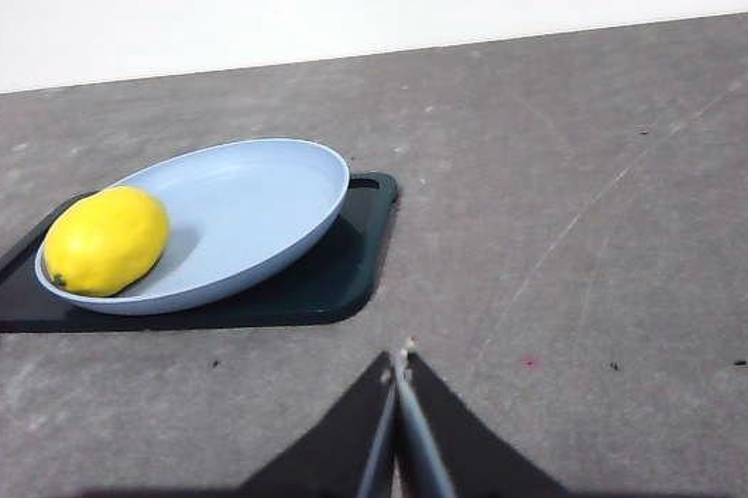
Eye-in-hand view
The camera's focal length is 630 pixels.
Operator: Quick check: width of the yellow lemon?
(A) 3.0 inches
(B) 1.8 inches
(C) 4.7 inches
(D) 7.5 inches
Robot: A
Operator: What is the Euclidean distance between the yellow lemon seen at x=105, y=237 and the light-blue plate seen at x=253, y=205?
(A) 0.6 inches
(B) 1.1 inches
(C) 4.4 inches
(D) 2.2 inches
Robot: C
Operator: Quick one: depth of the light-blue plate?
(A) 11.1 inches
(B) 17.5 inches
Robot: B
